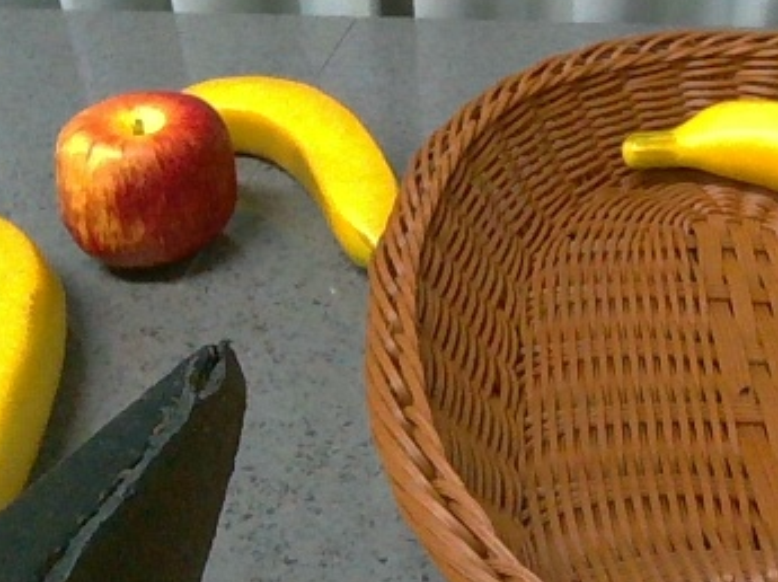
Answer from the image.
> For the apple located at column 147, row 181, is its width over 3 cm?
yep
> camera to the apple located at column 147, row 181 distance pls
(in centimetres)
35.1 cm
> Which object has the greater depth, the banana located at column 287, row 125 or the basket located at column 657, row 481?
the banana
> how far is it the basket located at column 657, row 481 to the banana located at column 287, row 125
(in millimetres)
239 mm
